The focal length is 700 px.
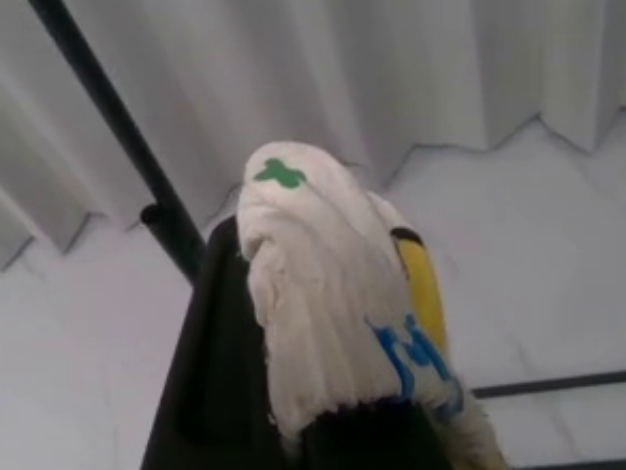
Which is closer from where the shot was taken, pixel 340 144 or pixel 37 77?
pixel 37 77

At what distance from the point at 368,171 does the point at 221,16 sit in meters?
0.463

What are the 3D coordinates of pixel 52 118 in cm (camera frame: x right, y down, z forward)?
(-52.9, -23.7, 134.5)

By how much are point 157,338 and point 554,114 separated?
0.931 meters

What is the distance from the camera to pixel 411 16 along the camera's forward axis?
50.50 inches

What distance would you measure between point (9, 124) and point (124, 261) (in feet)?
1.346

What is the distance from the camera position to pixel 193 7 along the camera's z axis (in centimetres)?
119.7

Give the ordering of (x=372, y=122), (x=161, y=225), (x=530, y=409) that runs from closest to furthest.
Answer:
(x=161, y=225) → (x=530, y=409) → (x=372, y=122)

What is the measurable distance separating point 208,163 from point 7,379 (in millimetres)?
669

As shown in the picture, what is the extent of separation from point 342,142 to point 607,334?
61.0 centimetres

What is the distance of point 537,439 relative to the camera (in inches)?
46.87

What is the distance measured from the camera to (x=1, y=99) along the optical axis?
1.326 m

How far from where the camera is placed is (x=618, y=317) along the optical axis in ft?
4.199

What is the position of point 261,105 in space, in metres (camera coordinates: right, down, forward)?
(-0.105, -0.255, 1.377)

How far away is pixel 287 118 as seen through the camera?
1.430 meters

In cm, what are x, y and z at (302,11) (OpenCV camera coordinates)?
(-2.3, -39.1, 123.0)

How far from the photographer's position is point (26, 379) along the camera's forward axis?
4.798 feet

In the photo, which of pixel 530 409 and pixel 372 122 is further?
pixel 372 122

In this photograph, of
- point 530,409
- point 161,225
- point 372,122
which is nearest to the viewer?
point 161,225

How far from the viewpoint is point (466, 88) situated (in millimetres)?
1390

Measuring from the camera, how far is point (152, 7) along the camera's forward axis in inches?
47.42

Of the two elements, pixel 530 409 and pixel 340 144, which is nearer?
pixel 530 409

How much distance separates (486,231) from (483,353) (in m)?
0.261
